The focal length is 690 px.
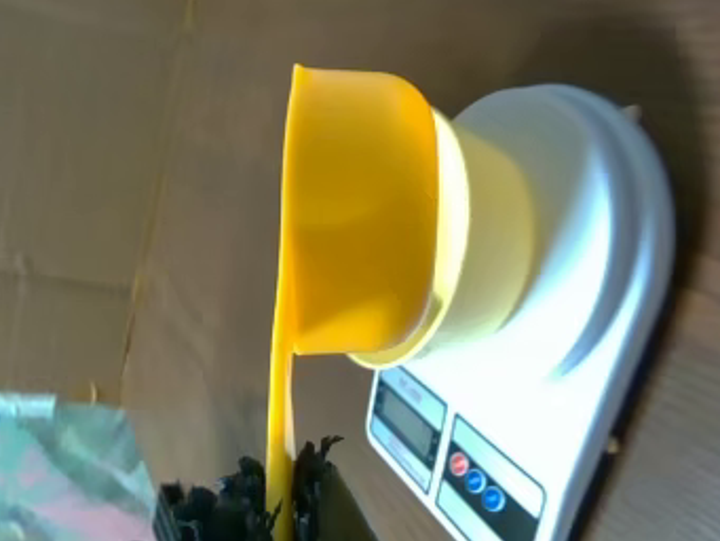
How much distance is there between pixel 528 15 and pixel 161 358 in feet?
2.243

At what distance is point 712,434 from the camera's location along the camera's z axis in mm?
269

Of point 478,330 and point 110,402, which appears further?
point 110,402

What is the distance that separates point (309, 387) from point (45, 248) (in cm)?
64.4

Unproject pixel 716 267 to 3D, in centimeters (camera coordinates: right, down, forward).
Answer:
(13.1, -0.1, 27.5)

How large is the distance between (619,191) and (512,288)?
55 millimetres

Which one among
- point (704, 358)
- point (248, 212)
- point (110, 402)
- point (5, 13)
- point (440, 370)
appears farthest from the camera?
point (110, 402)

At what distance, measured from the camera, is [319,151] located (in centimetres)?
13.1

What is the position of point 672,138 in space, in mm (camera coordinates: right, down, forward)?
(125, -54, 298)

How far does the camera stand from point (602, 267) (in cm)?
27.2

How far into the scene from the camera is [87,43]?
0.930m

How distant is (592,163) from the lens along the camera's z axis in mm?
280

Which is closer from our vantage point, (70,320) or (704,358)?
(704,358)

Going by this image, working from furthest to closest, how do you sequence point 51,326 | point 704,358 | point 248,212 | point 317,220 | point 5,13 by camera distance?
point 51,326
point 5,13
point 248,212
point 704,358
point 317,220

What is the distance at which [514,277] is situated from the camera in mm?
291

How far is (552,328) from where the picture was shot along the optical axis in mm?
289

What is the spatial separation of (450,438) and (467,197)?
14.6 cm

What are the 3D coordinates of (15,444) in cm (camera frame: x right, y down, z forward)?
(-57.1, 29.0, 106.4)

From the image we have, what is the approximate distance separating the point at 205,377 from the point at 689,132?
1.866ft

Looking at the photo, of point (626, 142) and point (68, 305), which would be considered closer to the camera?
point (626, 142)

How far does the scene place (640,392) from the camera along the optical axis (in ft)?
0.966

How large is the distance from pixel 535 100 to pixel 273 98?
1.338 ft

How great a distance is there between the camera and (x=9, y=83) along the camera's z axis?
0.899 metres
